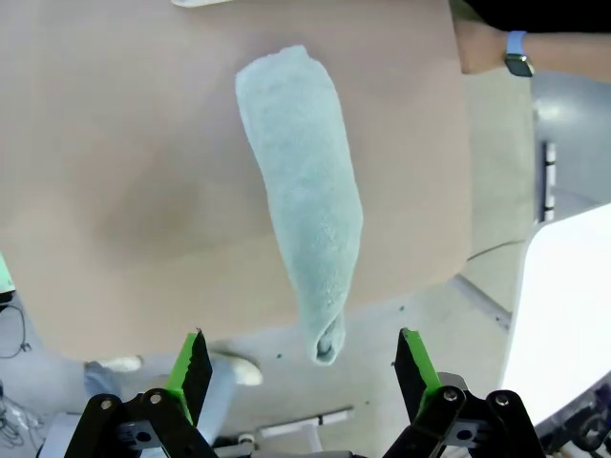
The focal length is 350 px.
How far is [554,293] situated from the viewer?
51.2cm

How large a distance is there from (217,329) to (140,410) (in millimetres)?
311

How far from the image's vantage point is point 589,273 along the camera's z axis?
0.526 m

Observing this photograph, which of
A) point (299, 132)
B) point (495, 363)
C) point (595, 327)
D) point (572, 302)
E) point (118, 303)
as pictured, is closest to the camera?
point (299, 132)

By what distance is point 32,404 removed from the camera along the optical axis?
140.0 centimetres

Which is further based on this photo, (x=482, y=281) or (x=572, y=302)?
(x=482, y=281)

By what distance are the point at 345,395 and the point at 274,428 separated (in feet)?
1.400

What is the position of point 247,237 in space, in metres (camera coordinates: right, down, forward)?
(-0.062, 0.000, 0.367)

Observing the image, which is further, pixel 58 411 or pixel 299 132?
pixel 58 411

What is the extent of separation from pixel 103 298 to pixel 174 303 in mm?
90

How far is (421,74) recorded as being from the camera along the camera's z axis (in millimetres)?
340

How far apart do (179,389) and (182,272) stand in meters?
0.276

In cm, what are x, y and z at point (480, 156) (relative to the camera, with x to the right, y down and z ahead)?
(76.4, -35.6, 135.8)

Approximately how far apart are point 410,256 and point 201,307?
0.839 feet

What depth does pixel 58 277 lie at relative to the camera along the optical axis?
0.340 m

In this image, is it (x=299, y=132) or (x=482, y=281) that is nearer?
(x=299, y=132)

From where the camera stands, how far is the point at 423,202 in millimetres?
390

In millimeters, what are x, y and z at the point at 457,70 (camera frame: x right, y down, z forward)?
(177, -195, 344)

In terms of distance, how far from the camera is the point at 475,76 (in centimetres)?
123.6

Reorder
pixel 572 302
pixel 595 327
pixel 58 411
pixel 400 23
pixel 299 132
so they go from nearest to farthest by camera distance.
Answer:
pixel 299 132
pixel 400 23
pixel 572 302
pixel 595 327
pixel 58 411

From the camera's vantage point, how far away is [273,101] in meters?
0.275

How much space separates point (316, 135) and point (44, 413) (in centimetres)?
225.6

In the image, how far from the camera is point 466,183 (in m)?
0.393
